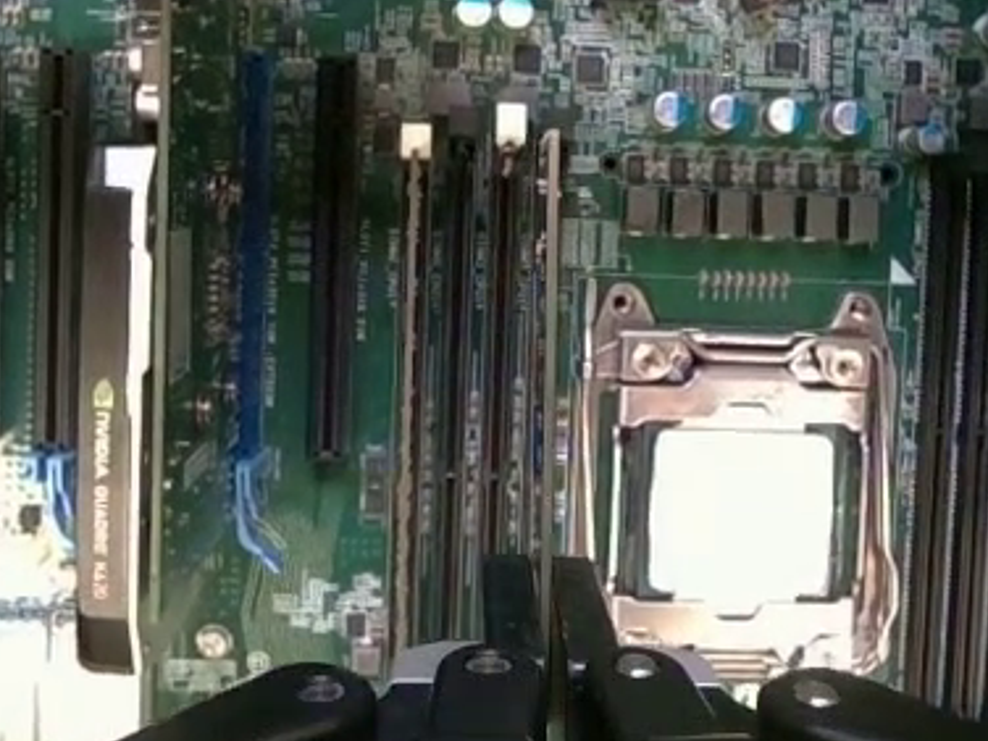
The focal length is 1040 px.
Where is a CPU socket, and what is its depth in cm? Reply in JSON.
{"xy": [739, 445], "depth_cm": 23.8}
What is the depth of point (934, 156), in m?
0.241
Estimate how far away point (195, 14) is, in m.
0.178
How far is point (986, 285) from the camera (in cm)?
24.0
